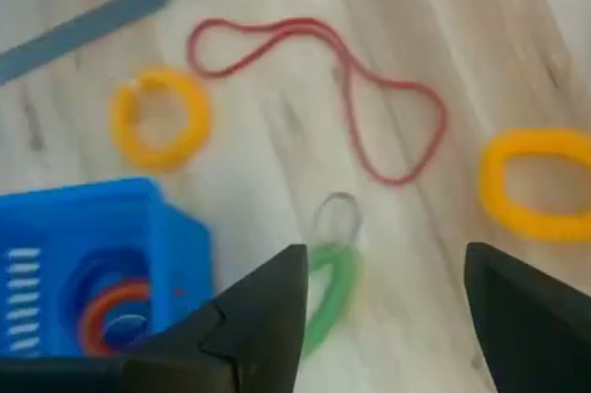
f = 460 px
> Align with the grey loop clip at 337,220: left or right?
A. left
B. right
A
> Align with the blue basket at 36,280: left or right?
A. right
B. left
B
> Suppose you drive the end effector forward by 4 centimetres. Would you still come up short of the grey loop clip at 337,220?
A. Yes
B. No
A
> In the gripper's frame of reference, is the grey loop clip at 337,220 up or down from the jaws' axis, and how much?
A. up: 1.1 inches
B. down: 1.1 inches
B
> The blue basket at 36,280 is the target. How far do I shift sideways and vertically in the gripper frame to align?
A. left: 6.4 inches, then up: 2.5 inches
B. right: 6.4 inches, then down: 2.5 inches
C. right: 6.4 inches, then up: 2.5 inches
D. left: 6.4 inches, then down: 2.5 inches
D
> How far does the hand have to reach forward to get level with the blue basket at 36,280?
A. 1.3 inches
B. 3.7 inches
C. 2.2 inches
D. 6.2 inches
B
